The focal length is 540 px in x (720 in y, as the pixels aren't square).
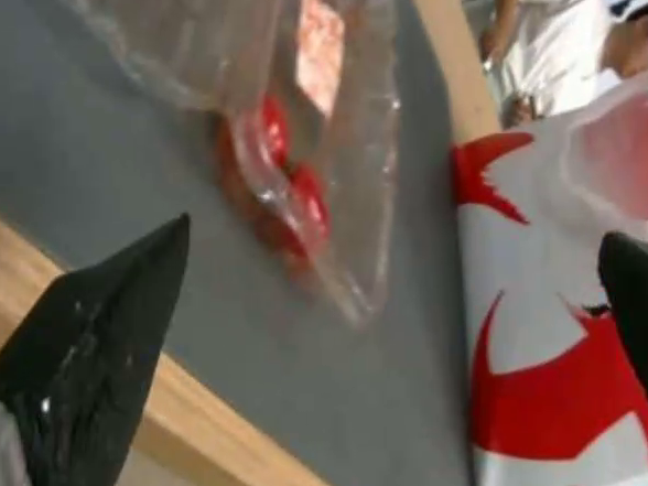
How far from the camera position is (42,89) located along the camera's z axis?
0.476ft

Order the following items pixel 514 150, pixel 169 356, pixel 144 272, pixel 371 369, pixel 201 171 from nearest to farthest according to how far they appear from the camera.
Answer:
pixel 144 272
pixel 169 356
pixel 201 171
pixel 371 369
pixel 514 150

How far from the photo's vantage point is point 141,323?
104mm

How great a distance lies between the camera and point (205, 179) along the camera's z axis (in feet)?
0.642

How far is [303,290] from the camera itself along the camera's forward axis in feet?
0.783

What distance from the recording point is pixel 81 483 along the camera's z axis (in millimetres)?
86

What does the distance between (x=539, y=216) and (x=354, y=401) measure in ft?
0.772

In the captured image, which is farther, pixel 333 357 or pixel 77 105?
pixel 333 357

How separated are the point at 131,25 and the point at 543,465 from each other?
33.6 cm

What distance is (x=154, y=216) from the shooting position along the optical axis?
171 millimetres

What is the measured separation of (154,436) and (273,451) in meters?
0.051

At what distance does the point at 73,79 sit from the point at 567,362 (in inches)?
13.22

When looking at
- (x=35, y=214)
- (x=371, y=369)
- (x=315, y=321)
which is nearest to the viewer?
(x=35, y=214)

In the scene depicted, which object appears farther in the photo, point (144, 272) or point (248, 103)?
point (248, 103)

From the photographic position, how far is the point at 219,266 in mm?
194

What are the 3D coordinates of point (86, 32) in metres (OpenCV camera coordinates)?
(-0.070, -0.046, 0.161)

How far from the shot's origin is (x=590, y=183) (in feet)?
1.234

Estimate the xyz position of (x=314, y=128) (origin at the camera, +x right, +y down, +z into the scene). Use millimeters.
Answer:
(-4, -40, 252)

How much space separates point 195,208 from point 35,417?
4.55 inches

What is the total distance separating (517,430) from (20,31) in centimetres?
35.5

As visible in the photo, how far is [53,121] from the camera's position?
0.480ft

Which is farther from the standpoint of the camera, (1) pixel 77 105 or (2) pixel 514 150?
(2) pixel 514 150

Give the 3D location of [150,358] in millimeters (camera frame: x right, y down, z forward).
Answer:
(-35, 17, 109)
